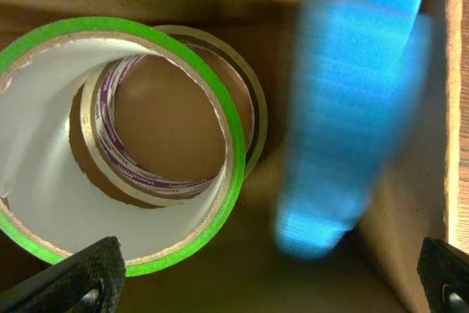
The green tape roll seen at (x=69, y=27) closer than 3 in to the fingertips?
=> Nope
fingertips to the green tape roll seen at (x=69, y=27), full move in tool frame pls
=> Left: 2.6 in / up: 2.5 in / forward: 1.3 in
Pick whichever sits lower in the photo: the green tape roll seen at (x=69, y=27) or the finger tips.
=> The finger tips
